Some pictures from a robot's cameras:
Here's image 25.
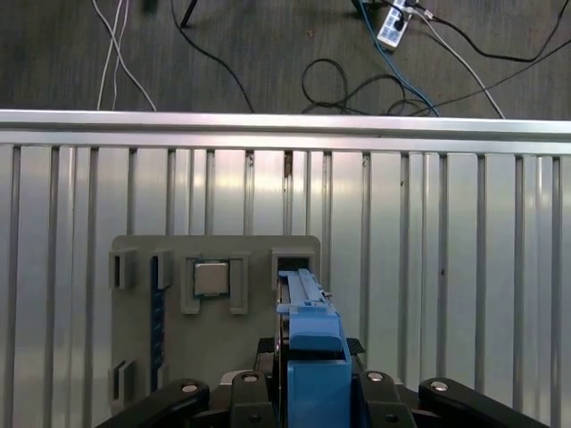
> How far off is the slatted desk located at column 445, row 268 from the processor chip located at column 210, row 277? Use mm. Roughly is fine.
around 239mm
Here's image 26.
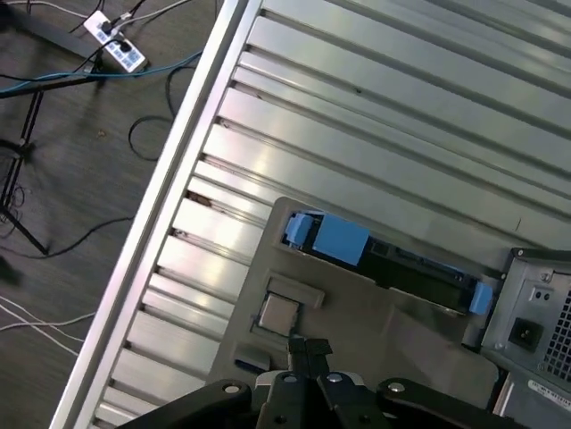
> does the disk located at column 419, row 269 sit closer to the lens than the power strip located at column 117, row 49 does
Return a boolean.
true
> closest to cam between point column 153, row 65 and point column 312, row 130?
point column 312, row 130
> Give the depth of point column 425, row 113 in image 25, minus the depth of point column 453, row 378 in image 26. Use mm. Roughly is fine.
1017mm
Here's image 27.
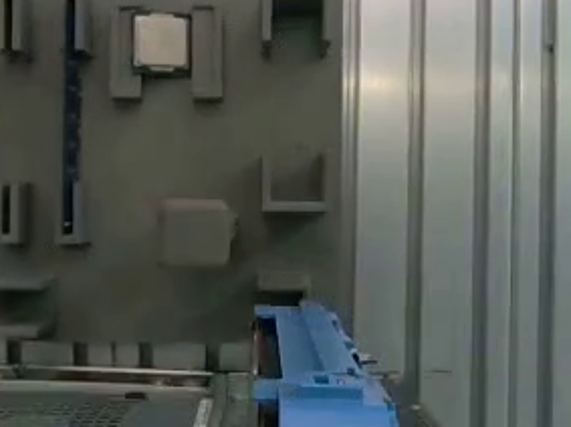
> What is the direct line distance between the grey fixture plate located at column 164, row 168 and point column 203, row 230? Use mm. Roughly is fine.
around 128mm
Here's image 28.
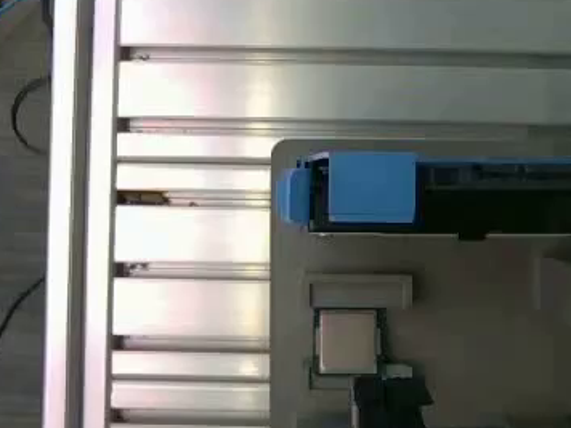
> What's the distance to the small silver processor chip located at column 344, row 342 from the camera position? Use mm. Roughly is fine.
around 336mm
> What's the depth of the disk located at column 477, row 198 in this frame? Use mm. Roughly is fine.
around 192mm
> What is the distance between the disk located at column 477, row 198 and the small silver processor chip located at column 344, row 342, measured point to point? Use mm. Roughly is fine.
around 163mm
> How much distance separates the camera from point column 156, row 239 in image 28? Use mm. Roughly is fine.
around 361mm
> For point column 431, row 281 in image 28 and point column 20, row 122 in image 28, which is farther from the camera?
point column 20, row 122 in image 28
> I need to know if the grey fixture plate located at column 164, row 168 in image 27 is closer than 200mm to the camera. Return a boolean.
false
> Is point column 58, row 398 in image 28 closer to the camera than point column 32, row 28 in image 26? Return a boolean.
true
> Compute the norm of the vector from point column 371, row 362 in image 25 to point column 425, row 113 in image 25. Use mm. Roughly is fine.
around 1078mm
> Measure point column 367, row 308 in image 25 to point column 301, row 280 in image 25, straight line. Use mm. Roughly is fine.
around 191mm
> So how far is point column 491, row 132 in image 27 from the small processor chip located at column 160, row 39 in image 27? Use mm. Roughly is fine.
around 205mm
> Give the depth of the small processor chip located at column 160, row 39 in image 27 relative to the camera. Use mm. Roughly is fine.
around 463mm
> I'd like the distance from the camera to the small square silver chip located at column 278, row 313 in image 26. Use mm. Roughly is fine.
around 331mm
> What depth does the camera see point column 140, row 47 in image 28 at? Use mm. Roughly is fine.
around 359mm
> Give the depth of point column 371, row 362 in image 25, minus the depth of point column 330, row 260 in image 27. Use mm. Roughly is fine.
-120mm
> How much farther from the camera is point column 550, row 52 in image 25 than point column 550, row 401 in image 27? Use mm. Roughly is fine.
747mm
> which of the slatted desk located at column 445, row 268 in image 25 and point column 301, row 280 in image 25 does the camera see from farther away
the slatted desk located at column 445, row 268 in image 25
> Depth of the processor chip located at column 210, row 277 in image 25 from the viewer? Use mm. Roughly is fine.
around 342mm
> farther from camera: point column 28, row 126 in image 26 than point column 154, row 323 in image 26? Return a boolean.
true
